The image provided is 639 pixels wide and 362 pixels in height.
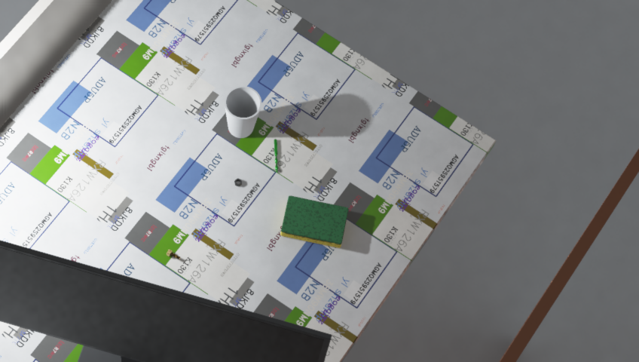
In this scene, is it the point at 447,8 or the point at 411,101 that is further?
the point at 447,8

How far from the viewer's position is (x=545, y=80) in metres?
3.869

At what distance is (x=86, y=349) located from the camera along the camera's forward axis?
2.614 m

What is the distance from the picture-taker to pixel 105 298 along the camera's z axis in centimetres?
222.5

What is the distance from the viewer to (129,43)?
2.880 meters

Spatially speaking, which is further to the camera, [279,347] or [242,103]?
[242,103]

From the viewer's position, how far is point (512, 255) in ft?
12.007

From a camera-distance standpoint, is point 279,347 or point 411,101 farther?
point 411,101

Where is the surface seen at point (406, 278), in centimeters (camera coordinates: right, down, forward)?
(20.9, 23.5, 361.0)

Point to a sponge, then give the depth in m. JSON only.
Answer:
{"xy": [314, 222], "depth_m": 2.735}

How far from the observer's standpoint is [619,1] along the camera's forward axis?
3.987m

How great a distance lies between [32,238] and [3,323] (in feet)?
0.546

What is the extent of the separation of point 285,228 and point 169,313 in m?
0.550

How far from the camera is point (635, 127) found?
12.583 feet

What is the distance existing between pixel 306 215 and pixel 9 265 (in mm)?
689

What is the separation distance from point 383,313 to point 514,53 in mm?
804

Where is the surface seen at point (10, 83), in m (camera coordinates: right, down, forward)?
(-0.569, -0.180, 2.764)

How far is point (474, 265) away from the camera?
364.0 cm
